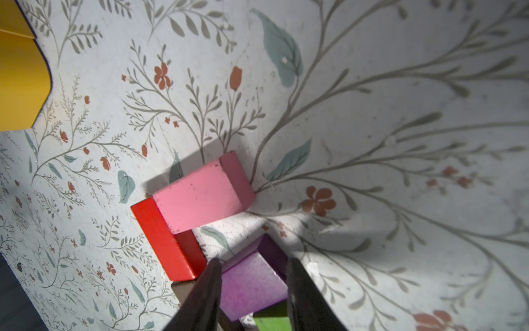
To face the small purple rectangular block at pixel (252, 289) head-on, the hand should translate 0 centimeters to the left and 2 centimeters down.
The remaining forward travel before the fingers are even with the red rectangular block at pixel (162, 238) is 3 centimeters.
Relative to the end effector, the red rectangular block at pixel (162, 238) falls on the left.
